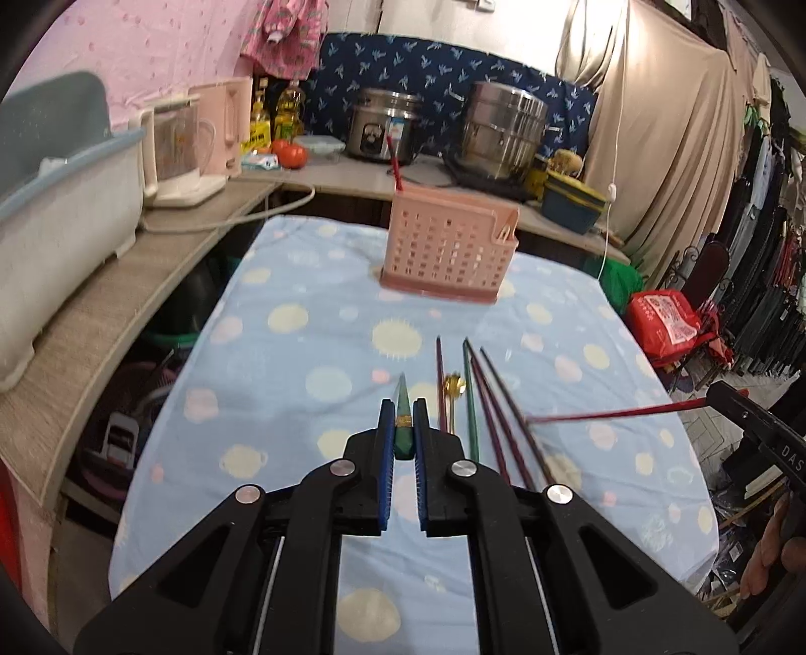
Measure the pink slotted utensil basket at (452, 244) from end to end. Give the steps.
Physical span ≈ 16.0 cm
Endpoints: (443, 297), (460, 191)
Span in pixels = √((460 - 443)² + (297 - 191)²) = 107 px
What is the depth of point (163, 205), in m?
0.420
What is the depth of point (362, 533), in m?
0.063
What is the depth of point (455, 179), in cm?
92.9
